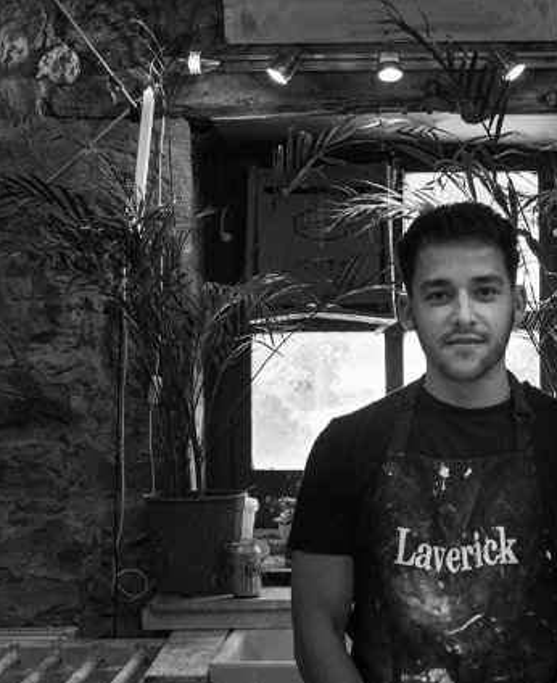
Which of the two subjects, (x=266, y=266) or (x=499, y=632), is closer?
(x=499, y=632)

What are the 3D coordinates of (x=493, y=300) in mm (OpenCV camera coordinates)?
(368, -70, 2930)

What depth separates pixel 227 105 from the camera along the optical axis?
4.76 m

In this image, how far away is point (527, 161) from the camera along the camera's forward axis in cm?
507

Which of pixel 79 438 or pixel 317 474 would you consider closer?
pixel 317 474

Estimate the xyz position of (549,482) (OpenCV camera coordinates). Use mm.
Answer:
(473, 246, 2978)

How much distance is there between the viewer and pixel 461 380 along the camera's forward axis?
9.78 ft

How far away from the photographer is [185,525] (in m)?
4.52

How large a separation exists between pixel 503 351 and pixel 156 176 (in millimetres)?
1920

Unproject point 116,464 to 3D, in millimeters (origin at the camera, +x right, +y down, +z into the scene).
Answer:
(-441, 337, 4767)

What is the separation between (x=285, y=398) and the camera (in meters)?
5.04

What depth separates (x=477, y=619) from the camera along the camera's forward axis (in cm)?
291

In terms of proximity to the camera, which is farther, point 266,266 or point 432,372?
point 266,266

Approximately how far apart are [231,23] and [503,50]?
0.75m

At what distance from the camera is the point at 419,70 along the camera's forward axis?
184 inches

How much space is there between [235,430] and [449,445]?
204 cm

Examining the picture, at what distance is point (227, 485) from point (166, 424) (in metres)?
0.47

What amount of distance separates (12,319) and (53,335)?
0.12 meters

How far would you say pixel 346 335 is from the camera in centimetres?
504

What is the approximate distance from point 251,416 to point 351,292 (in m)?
0.59

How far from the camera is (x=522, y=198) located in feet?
14.9
